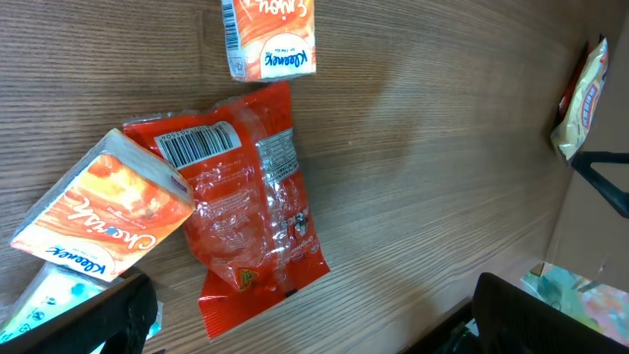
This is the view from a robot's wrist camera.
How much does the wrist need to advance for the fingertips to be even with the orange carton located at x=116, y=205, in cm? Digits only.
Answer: 6.0
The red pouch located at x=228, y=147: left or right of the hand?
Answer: left
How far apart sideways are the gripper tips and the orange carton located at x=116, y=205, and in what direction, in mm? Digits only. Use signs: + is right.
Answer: -95
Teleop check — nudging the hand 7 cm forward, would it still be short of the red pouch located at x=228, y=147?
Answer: Yes.
